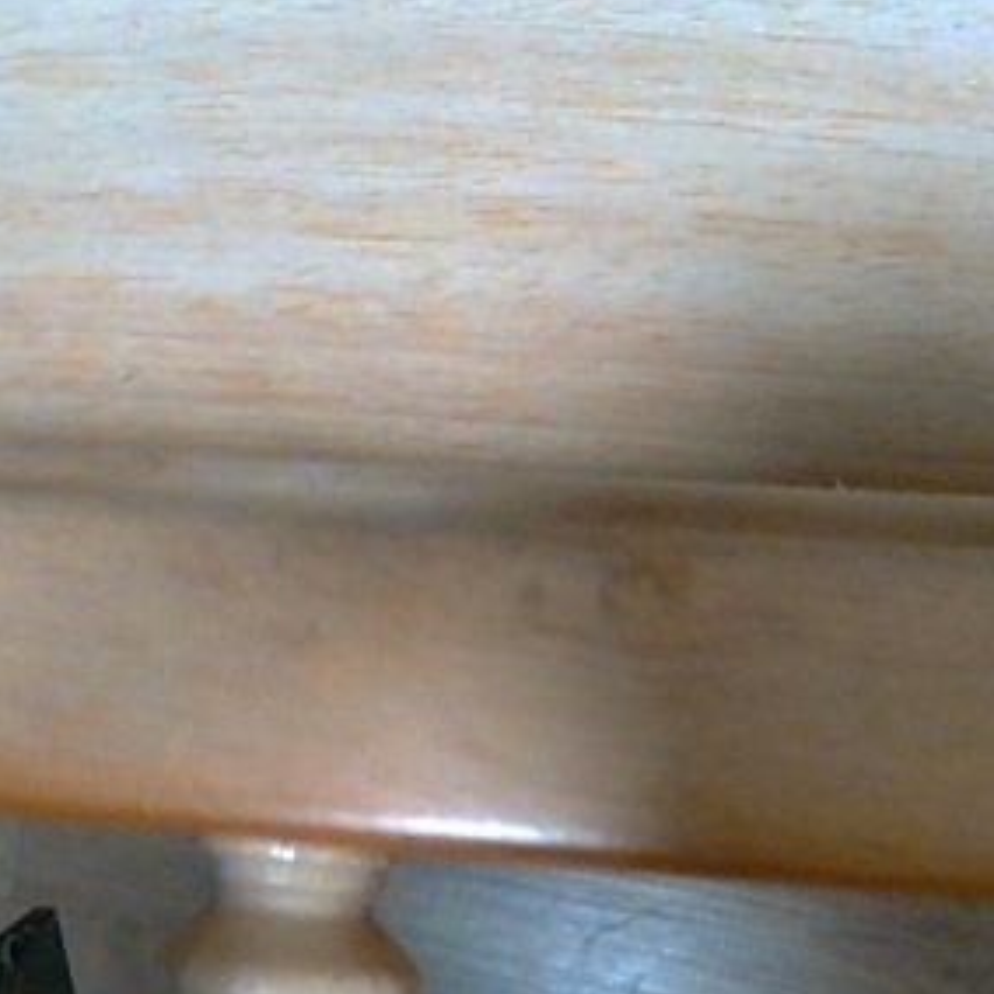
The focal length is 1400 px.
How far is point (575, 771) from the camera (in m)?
0.065
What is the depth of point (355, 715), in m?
0.065
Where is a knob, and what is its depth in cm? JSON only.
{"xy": [295, 943], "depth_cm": 11.3}
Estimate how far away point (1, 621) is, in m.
0.065
